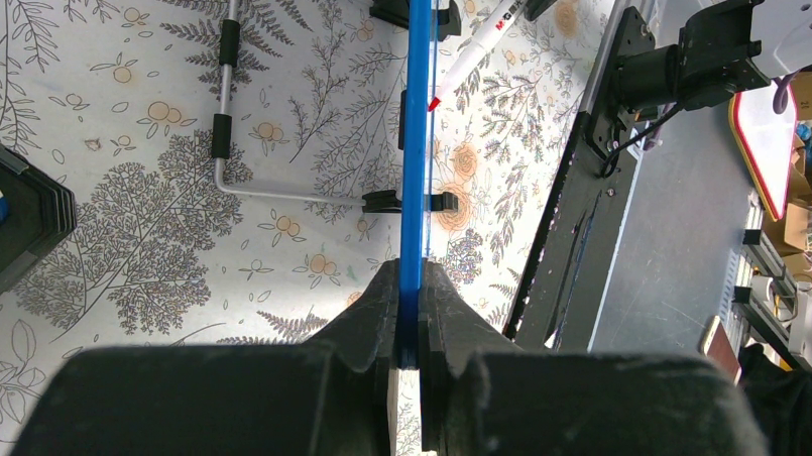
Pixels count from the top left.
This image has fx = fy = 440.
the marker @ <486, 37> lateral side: right
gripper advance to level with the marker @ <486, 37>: 4 in
